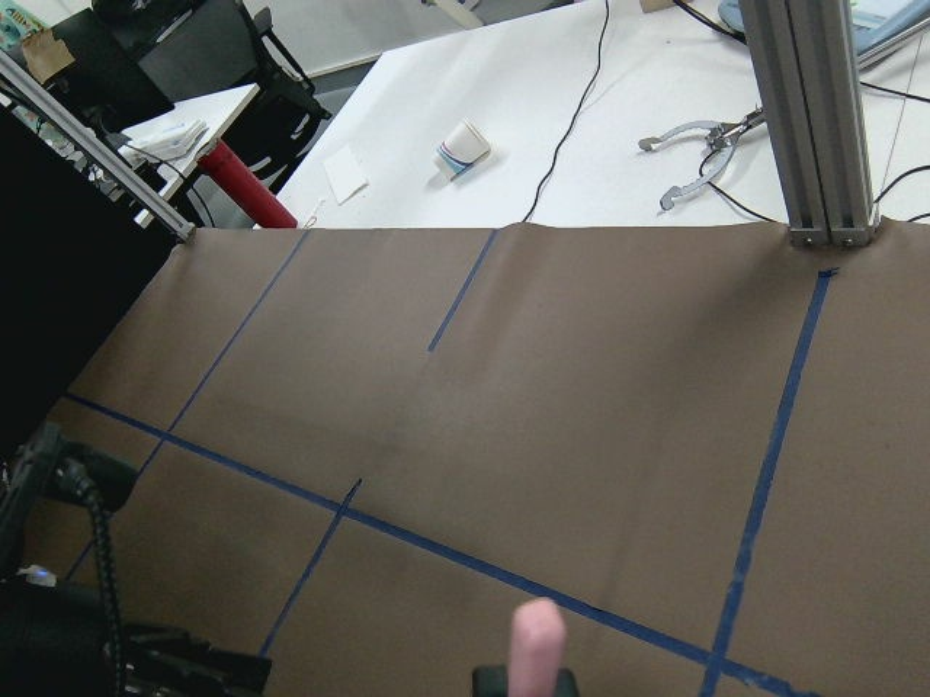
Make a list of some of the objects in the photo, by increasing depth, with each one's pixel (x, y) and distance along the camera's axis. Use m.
- metal clamp: [722, 138]; 0.893 m
- red cylinder: [217, 159]; 1.231 m
- white paper card: [345, 174]; 1.395 m

